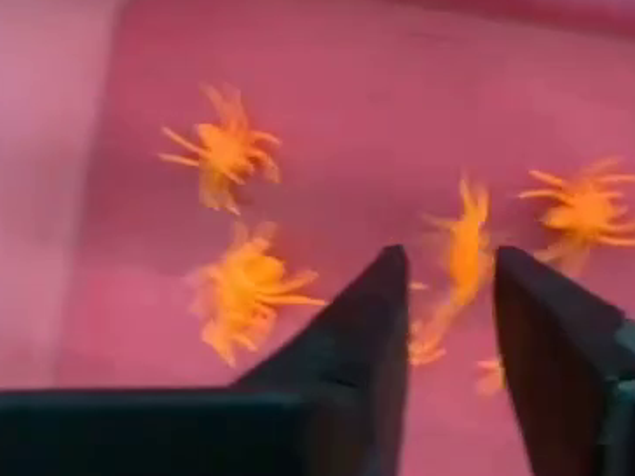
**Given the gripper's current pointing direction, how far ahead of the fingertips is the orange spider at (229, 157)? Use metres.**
approx. 0.054 metres

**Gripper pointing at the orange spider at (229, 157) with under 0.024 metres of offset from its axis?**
nope

